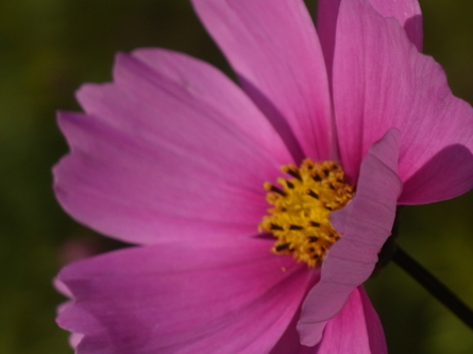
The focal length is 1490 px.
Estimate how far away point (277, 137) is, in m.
0.18
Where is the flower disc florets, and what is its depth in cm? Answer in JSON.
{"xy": [305, 209], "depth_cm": 17.8}
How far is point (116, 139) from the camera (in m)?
0.18
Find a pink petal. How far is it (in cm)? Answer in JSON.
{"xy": [180, 315], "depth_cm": 17.3}
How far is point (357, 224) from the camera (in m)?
0.15
